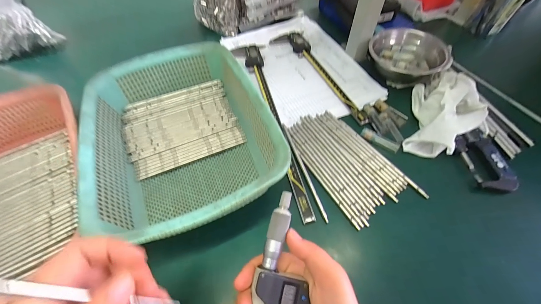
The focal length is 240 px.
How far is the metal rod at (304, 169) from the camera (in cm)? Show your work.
Edge pixels: (283, 124), (327, 223)
Physical size ≈ 15.2 cm
Size in the image = √((327 − 283)² + (223 − 124)²) = 108 px
Depth = focal length × physical size / size in the image = 240 × 15.2 / 108 = 33.8 cm
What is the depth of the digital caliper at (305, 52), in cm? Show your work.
Edge pixels: (275, 38), (369, 121)
Physical size ≈ 23.7 cm
Size in the image = √((369 − 275)² + (121 − 38)²) = 125 px
Depth = focal length × physical size / size in the image = 240 × 23.7 / 125 = 45.5 cm
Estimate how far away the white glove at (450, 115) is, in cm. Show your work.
Edge pixels: (447, 71), (447, 155)
Physical size ≈ 13.1 cm
Size in the image = 155 − 71 = 84 px
Depth = focal length × physical size / size in the image = 240 × 13.1 / 84 = 37.4 cm
